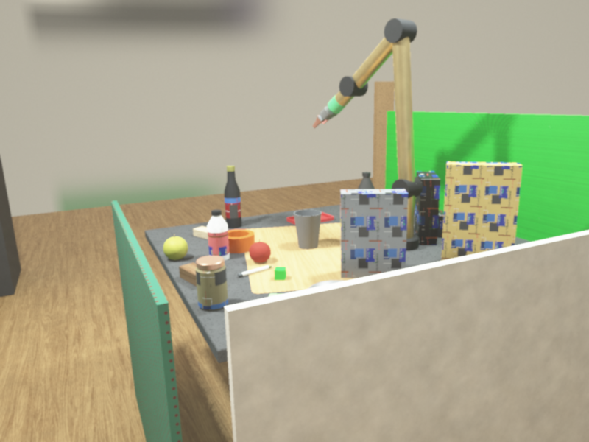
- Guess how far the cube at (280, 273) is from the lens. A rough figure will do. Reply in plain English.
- The range from the camera to the cube at (280, 273) is 1.2 m.
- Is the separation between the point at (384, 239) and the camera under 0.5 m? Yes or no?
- No
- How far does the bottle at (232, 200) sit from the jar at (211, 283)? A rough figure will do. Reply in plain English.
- The direct distance between the jar at (211, 283) and the bottle at (232, 200) works out to 0.7 m.
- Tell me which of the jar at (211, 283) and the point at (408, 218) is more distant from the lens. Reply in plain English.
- Of the pair the jar at (211, 283) and the point at (408, 218), the one farther out is the point at (408, 218).
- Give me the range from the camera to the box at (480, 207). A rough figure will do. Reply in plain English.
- The depth of the box at (480, 207) is 1.3 m.
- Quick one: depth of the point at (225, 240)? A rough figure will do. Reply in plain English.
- The range from the camera to the point at (225, 240) is 1.4 m.
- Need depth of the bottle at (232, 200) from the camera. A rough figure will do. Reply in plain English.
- In camera coordinates, the bottle at (232, 200) has a depth of 1.7 m.
